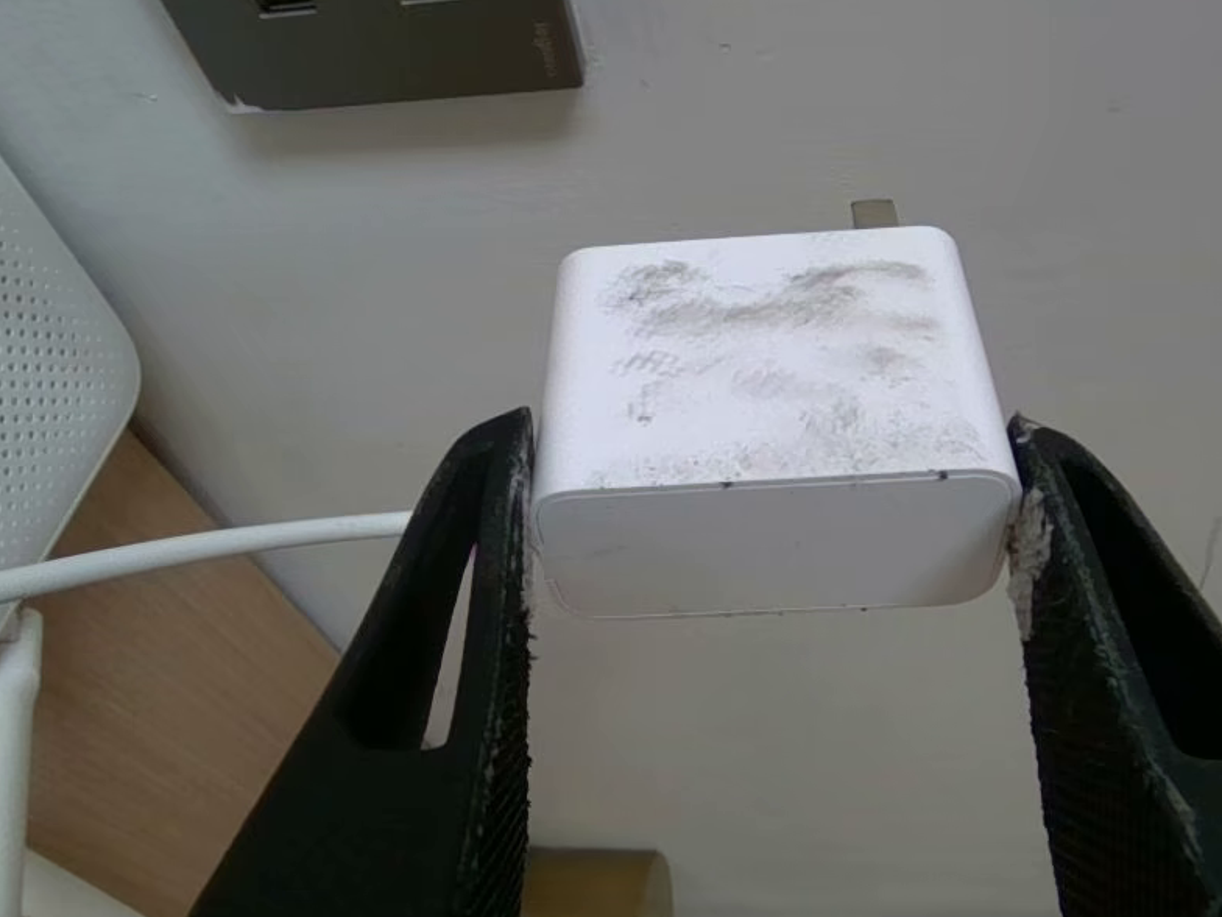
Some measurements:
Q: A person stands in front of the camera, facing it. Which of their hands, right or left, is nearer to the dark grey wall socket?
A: right
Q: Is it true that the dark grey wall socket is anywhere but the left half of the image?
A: no
